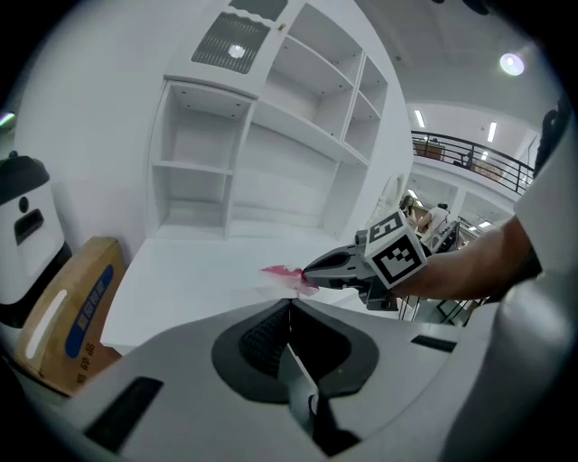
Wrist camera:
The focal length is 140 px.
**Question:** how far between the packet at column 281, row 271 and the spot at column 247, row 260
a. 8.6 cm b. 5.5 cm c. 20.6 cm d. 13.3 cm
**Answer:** c. 20.6 cm

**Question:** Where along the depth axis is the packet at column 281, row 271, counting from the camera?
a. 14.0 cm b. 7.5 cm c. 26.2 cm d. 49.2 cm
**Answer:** c. 26.2 cm

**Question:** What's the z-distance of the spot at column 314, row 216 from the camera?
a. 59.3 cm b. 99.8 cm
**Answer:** b. 99.8 cm

